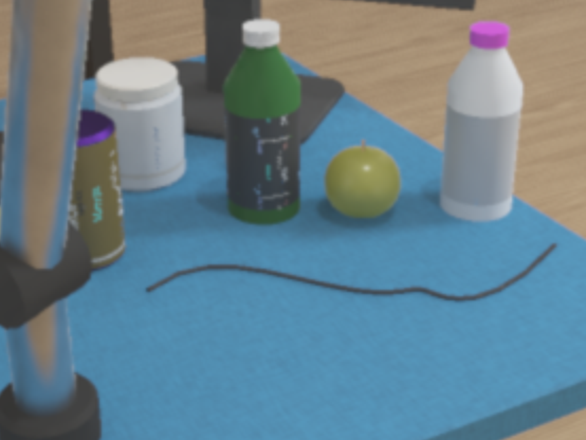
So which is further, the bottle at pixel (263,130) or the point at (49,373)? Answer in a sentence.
In terms of distance to the camera, between the bottle at pixel (263,130) and the point at (49,373) the larger belongs to the bottle at pixel (263,130).
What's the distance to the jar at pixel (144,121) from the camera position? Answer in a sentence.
Looking through the camera, the jar at pixel (144,121) is about 97.2 centimeters away.
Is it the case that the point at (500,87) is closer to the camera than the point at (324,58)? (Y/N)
Y
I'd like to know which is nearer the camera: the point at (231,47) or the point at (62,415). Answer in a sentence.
Between the point at (231,47) and the point at (62,415), the one that comes first in depth is the point at (62,415).
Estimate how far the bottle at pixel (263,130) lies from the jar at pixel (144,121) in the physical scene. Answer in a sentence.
The distance from the jar at pixel (144,121) to the bottle at pixel (263,130) is 12.2 centimeters.
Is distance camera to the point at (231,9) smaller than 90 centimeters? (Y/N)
N
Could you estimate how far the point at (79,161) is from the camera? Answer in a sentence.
The point at (79,161) is at a depth of 83.9 centimeters.
